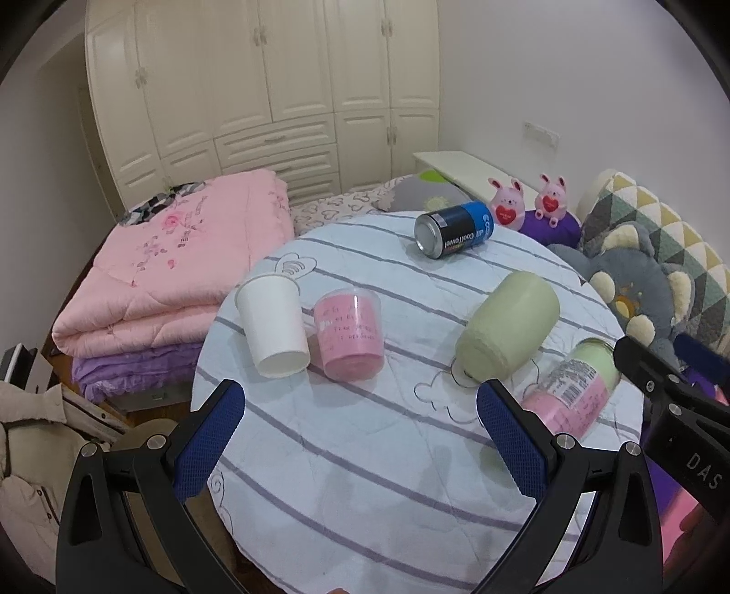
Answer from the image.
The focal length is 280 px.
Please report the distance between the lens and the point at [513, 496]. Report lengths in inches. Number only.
6.4
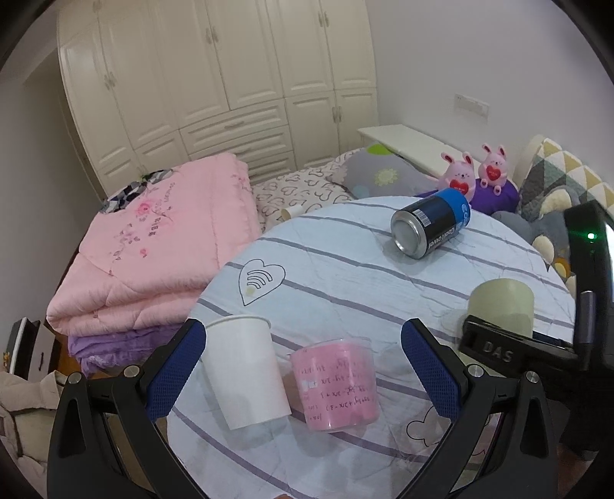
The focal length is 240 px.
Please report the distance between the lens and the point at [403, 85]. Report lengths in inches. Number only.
49.3
